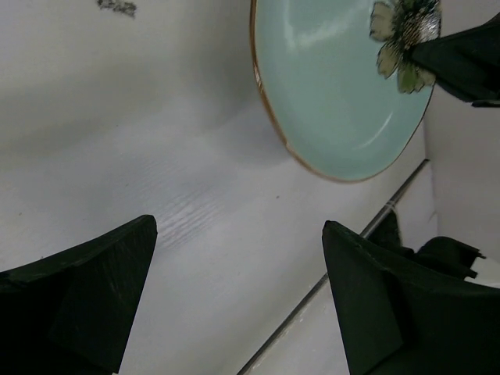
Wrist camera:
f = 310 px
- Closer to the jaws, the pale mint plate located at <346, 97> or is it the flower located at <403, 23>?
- That's the pale mint plate.
